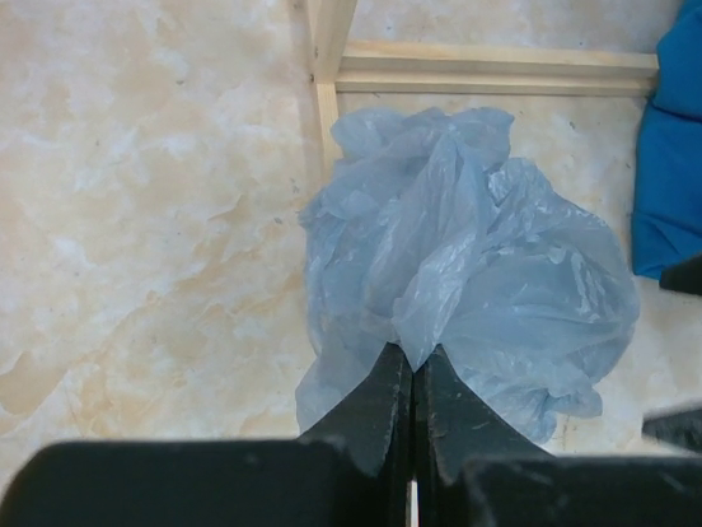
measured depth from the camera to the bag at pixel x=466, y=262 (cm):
14.3
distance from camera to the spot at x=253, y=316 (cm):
34.4
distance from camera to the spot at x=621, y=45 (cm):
44.2
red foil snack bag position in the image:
Not in frame
